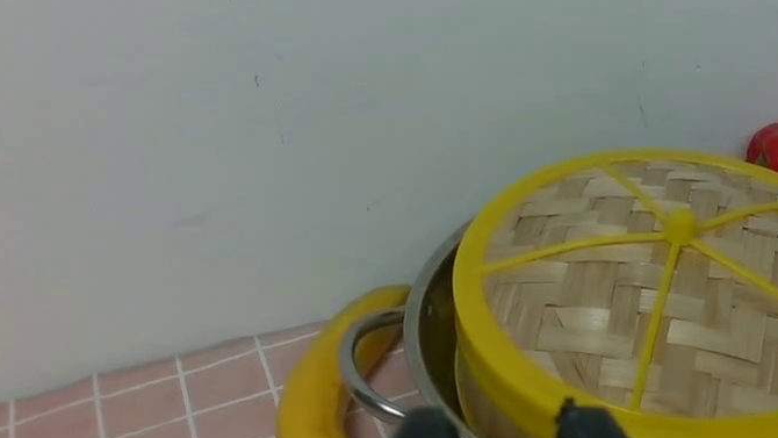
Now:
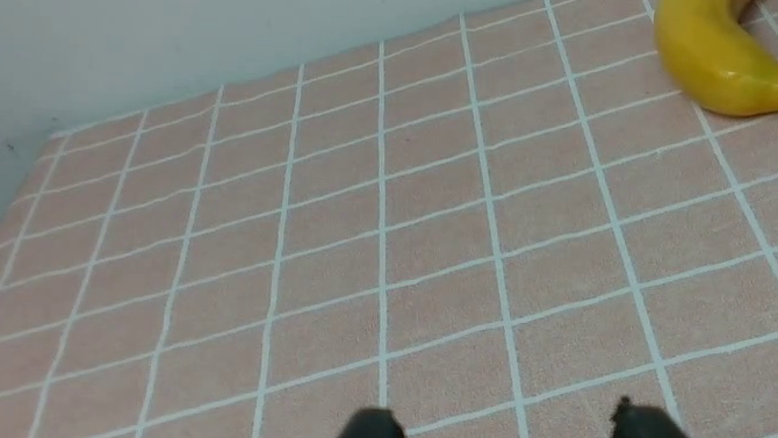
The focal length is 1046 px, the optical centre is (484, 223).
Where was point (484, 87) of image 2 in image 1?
out of view
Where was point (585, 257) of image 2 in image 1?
out of view
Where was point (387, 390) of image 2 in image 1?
out of view
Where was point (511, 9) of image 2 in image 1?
[144, 374]
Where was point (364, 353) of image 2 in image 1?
out of view
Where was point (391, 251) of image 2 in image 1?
out of view
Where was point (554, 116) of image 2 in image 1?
out of view
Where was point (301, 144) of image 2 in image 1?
out of view
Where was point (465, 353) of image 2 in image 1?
out of view
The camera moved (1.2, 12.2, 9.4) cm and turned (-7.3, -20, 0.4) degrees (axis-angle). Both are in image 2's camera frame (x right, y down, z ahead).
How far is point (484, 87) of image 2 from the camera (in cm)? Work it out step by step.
Match in image 1: out of view, so can't triangulate
Depth by eye ≈ 50.7 cm
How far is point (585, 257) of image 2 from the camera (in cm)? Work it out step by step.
Match in image 1: out of view, so can't triangulate
Depth by eye ≈ 39.0 cm
